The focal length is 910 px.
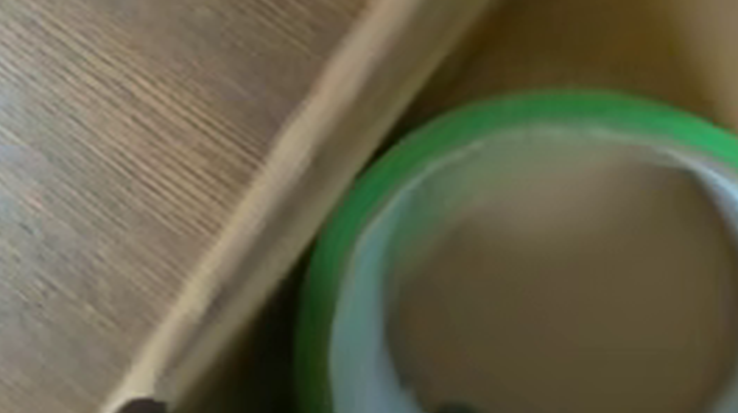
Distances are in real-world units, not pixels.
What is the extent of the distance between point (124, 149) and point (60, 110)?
0.02 metres

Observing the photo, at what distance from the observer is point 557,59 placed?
0.19 metres

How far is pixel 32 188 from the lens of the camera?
216 mm

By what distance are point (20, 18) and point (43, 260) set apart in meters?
0.06

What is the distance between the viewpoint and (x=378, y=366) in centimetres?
19.3

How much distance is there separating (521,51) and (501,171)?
0.085 feet

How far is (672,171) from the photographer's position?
0.19m

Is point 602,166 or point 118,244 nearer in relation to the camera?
point 602,166

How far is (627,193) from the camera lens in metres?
0.19

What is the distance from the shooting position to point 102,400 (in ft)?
0.72

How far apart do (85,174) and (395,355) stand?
8.4 cm

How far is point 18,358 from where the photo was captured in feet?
0.73

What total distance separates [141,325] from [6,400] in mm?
42

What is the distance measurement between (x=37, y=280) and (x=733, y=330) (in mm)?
157

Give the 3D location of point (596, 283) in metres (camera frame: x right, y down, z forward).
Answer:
(0.047, 0.016, 0.197)

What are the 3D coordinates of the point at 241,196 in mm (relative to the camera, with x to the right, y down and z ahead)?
(-29, -3, 207)

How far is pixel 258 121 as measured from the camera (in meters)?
0.20

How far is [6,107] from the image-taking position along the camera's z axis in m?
0.21

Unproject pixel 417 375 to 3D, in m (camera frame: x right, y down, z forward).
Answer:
(0.010, 0.037, 0.206)
